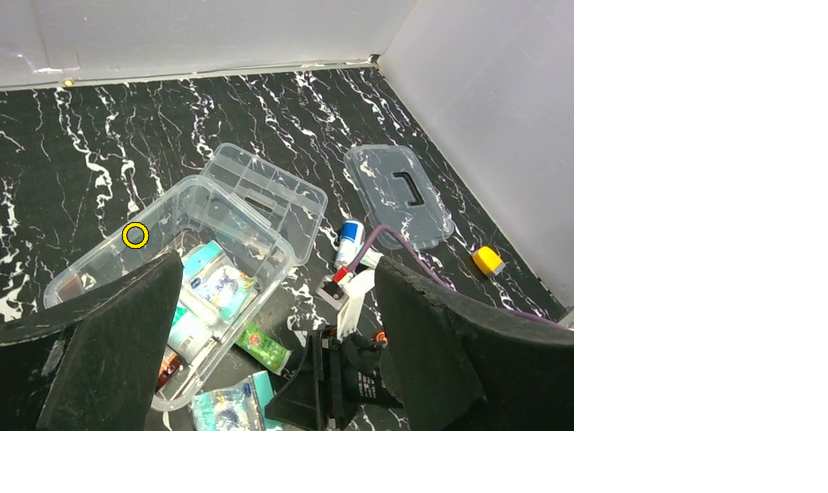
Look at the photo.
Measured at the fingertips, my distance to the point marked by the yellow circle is 0.282 m.
